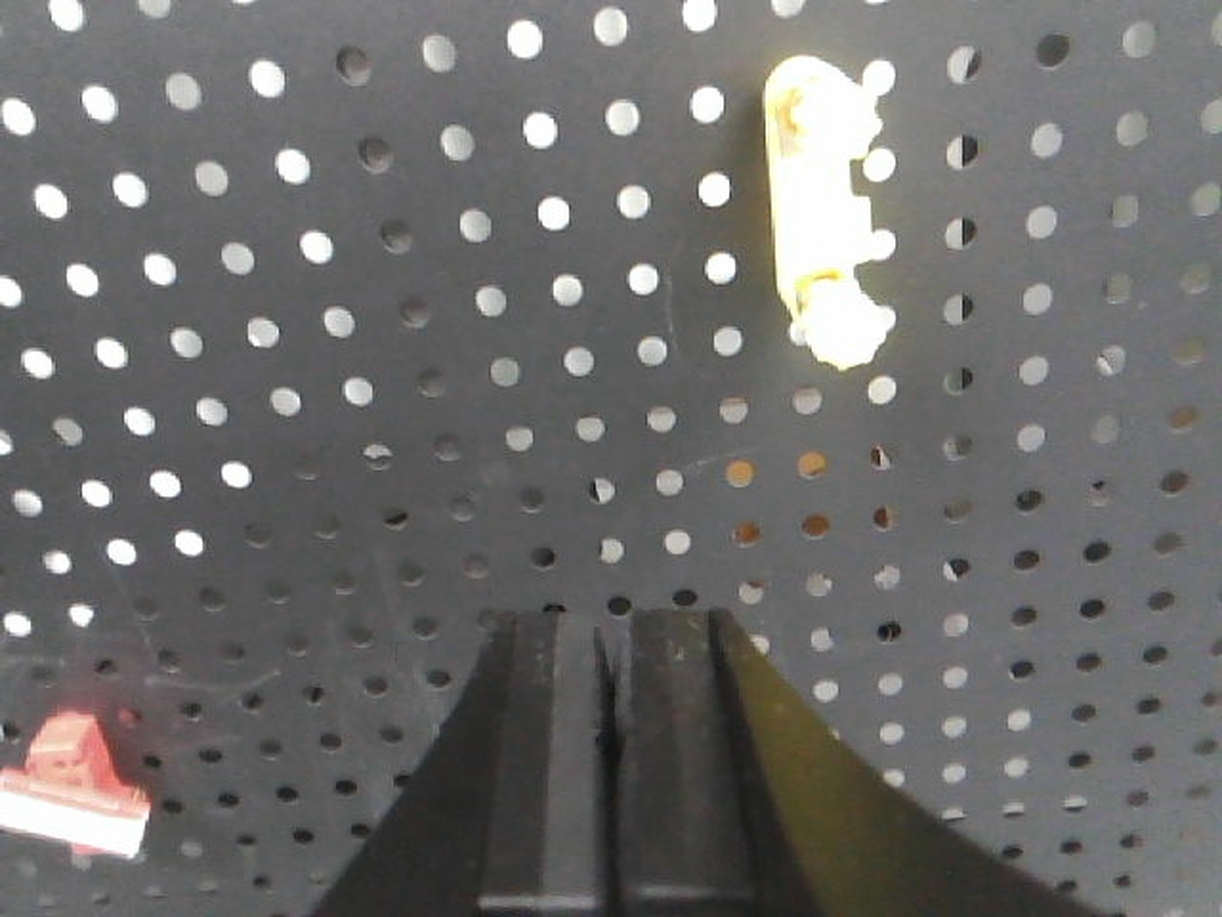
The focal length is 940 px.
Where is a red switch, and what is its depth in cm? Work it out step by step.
Pixel: (75, 788)
Opposite edges: (23, 764), (150, 804)
Size in pixels = √((150 − 23)² + (804 − 764)²) = 133 px
Physical size ≈ 3.2 cm
Distance from the camera = focal length × physical size ÷ size in pixels = 940 × 3.2 ÷ 133 = 22.6 cm
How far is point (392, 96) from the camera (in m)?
0.18
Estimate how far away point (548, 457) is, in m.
0.21
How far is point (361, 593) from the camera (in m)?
0.23
